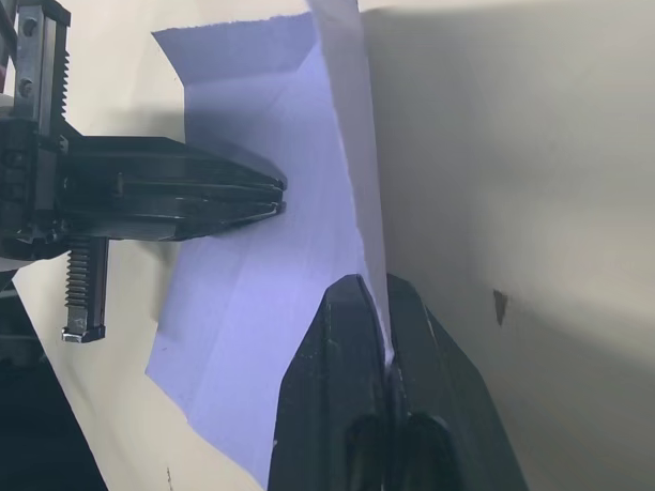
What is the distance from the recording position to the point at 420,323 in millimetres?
70

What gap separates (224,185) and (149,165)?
0.026 meters

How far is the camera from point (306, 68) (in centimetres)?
12.2

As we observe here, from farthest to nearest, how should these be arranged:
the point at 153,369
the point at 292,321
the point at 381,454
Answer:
the point at 153,369 → the point at 292,321 → the point at 381,454

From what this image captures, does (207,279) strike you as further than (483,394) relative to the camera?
Yes

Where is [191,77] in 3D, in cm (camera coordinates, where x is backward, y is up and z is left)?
(-14.8, 6.0, 4.9)

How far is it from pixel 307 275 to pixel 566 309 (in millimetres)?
66

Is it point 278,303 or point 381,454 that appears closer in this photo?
point 381,454

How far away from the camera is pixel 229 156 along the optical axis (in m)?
0.145

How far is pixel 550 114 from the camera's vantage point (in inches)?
3.15

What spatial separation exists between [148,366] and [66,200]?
3.05 inches

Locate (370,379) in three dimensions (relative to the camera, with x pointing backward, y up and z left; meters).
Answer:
(-0.063, -0.020, -0.006)

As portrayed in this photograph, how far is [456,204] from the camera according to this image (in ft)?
0.301

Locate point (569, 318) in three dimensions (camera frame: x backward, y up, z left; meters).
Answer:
(-0.078, -0.014, -0.045)

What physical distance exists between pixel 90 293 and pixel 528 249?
0.486 feet

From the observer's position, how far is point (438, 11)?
3.77 inches

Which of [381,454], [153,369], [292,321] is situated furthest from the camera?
[153,369]

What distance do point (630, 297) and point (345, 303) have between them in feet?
0.163

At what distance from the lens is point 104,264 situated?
0.522 feet

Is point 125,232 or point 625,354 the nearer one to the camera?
point 625,354

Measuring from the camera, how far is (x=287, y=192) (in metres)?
0.127

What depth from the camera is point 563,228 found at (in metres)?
0.079

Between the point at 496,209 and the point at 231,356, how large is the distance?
0.310 ft
